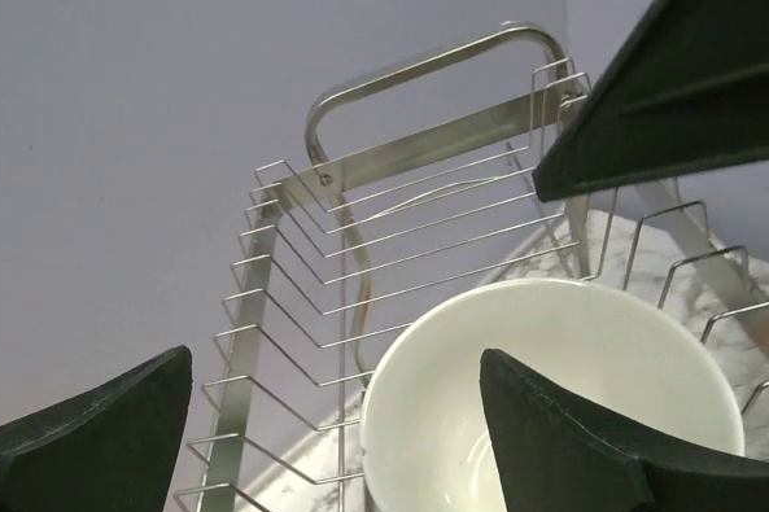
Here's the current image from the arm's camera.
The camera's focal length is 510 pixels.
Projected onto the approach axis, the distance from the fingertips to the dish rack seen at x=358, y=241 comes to 27.7 cm.
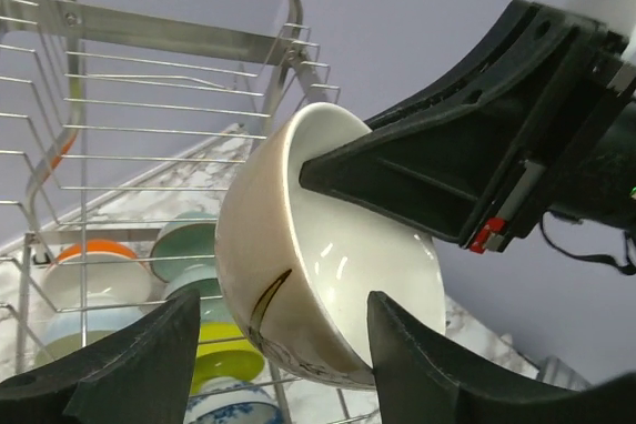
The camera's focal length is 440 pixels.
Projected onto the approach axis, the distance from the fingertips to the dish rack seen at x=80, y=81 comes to 29.0 cm.
